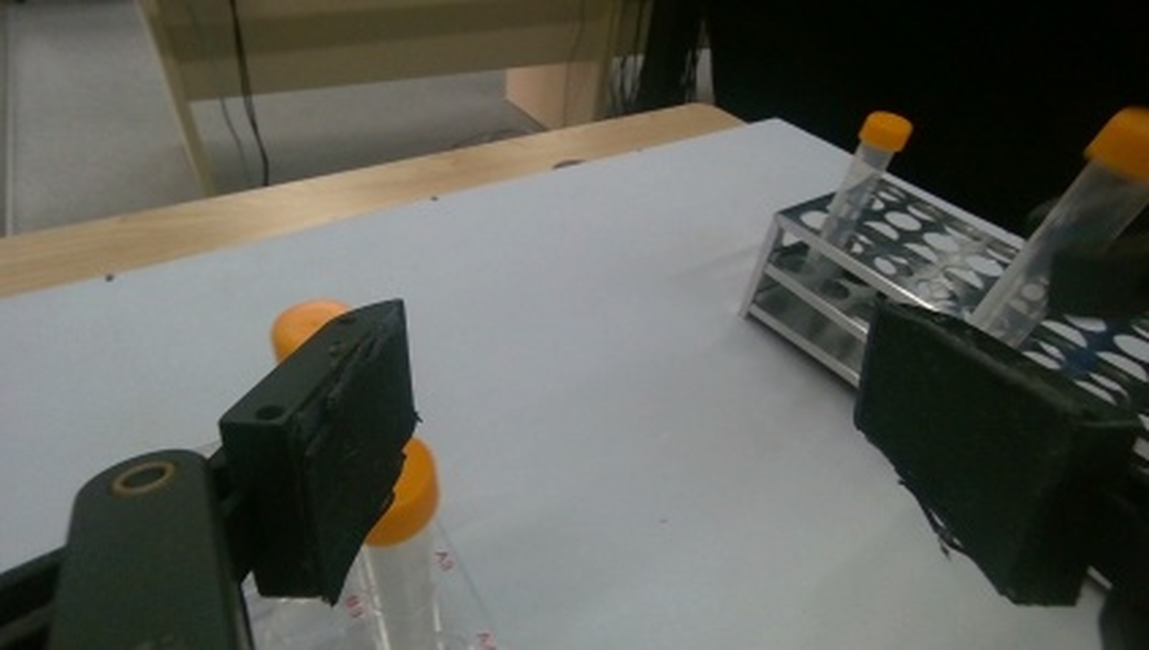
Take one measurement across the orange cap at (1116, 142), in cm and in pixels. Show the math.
Actual size ≈ 1.4 cm
Opposite edges: (1116, 115), (1116, 171)
Size in the image = 171 − 115 = 56 px
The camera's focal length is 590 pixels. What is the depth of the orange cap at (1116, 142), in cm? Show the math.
Distance = focal length × actual size / size in the image = 590 × 1.4 / 56 = 14.8 cm
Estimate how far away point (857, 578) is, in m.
0.240
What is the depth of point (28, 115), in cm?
187.8
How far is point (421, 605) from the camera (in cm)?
14.9
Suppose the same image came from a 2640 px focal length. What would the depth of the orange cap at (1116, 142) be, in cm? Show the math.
Distance = focal length × actual size / size in the image = 2640 × 1.4 / 56 = 66.0 cm
